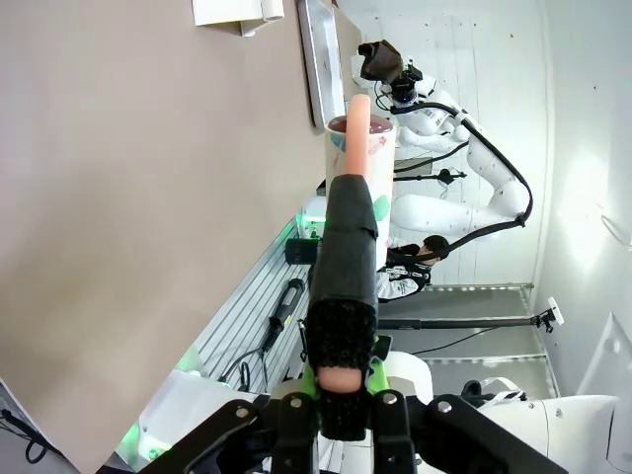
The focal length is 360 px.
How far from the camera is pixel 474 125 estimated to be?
3.465 feet

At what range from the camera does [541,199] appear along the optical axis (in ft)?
12.109

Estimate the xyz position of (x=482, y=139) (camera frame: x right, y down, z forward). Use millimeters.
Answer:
(531, -328, 1030)

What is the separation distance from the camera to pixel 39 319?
187mm

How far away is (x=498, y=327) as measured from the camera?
3746mm

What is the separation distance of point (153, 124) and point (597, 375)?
133.05 inches

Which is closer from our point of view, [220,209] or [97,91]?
[97,91]

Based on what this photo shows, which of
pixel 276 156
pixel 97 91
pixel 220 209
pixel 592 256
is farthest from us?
pixel 592 256

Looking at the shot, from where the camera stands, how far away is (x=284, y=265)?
102.1 cm

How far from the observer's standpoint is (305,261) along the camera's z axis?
1.050 meters

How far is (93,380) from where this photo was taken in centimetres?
22.8

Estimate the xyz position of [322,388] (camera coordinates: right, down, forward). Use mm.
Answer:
(2, 46, 105)

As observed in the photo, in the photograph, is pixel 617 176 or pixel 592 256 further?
pixel 592 256

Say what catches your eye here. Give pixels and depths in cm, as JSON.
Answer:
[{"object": "lint roller", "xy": [361, 138], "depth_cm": 15.9}]

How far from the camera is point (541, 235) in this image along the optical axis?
12.658ft

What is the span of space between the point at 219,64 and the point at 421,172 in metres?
2.732

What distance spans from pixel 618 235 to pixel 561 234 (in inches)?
50.84

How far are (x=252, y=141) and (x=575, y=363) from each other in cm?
358.5
